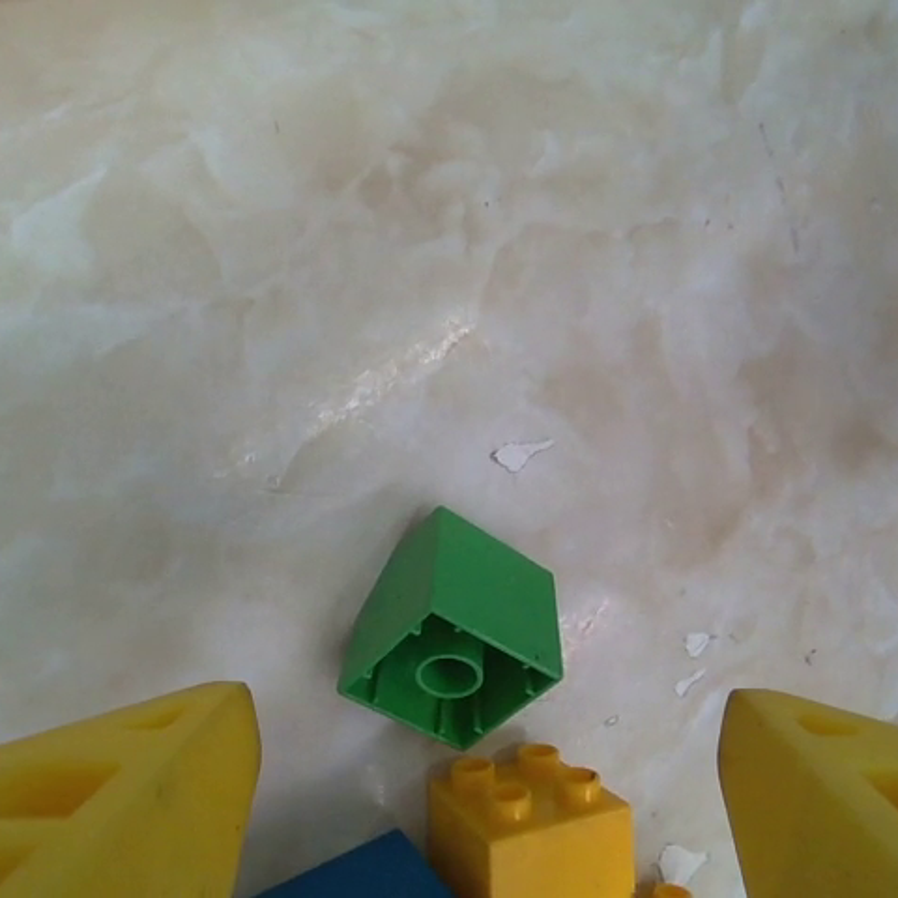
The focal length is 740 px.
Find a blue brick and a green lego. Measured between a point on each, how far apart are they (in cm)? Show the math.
Blue brick: at (386, 869), depth ~ 14.2 cm
Green lego: at (455, 644), depth ~ 14.2 cm
Difference in the image plane ~ 4.6 cm
Depth difference = 14.2 - 14.2 = 0.0 cm
Straight-line distance = sqrt(difference in the image plane**2 + depth difference**2) = sqrt(4.6**2 + 0.0**2) = 4.6 cm
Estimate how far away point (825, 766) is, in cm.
7.0
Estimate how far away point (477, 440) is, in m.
0.169
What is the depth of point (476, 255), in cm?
17.1
